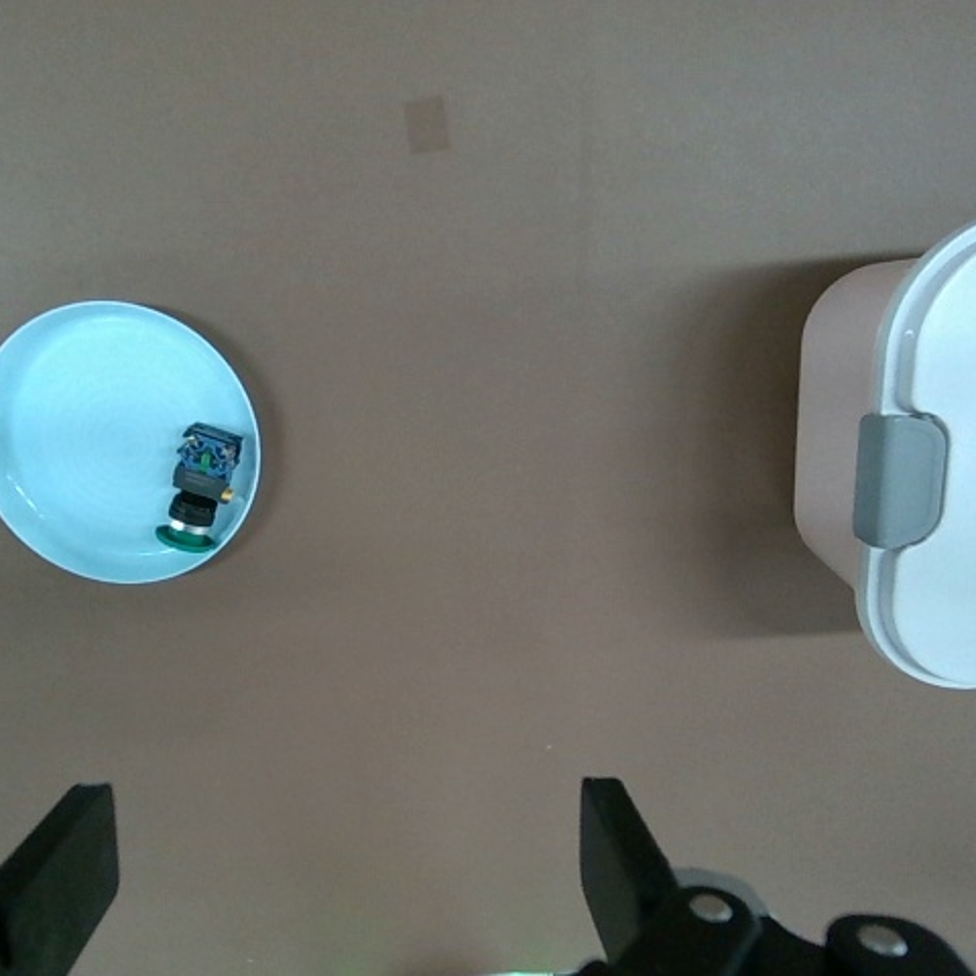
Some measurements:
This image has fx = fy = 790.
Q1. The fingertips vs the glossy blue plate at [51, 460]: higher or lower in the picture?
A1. lower

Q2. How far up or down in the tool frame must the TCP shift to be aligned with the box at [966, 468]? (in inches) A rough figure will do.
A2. up: 2

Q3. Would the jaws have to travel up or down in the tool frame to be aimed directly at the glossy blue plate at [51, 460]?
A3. up

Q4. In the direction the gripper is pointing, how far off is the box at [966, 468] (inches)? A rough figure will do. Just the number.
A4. 8

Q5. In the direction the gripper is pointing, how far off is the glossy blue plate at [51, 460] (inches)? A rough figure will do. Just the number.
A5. 14

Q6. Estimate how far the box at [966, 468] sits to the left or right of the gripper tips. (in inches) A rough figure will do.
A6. right: 11

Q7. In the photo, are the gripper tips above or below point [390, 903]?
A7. above

